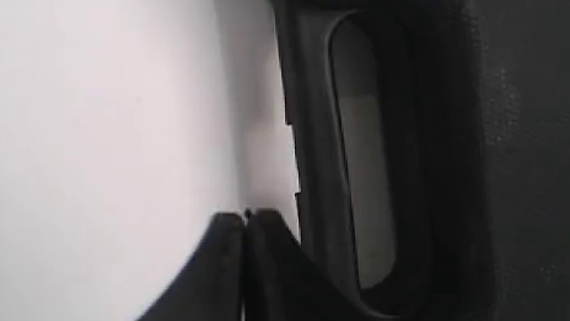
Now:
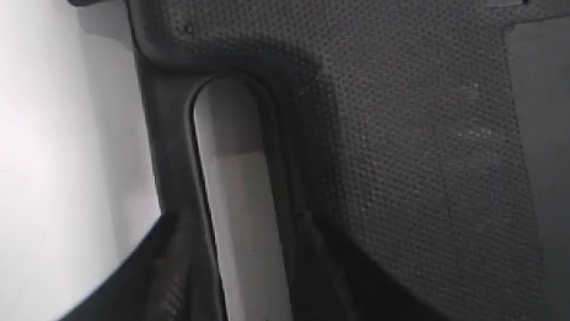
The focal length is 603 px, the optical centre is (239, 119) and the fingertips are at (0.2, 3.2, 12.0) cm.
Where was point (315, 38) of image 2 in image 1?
out of view
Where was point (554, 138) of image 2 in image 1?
out of view
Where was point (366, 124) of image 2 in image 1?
[506, 59]
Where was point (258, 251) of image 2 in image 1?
[365, 190]
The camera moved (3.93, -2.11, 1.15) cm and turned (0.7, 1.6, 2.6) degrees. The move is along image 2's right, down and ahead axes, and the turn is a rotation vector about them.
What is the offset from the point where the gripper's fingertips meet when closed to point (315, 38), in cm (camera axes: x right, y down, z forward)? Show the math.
In image 1: out of view, so can't triangulate
Depth by eye ≈ 17.4 cm
Right of the camera = (x − centre x) × depth / focal length = (315 − 239) × 17.4 / 603 = 2.2 cm
Down from the camera = (y − centre y) × depth / focal length = (38 − 119) × 17.4 / 603 = -2.3 cm
From the fingertips = (right, down, depth) − fingertips = (2.2, -2.3, 17.4) − (0.2, 3.2, 12.0) = (2.0, -5.5, 5.4) cm
Between the fingers? no
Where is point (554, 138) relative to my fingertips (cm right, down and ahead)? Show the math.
In image 1: out of view, so can't triangulate
Depth by eye ≈ 19.0 cm
Right of the camera = (x − centre x) × depth / focal length = (554 − 239) × 19.0 / 603 = 9.9 cm
Down from the camera = (y − centre y) × depth / focal length = (138 − 119) × 19.0 / 603 = 0.6 cm
From the fingertips = (right, down, depth) − fingertips = (9.9, 0.6, 19.0) − (0.2, 3.2, 12.0) = (9.7, -2.6, 7.0) cm
Between the fingers? no
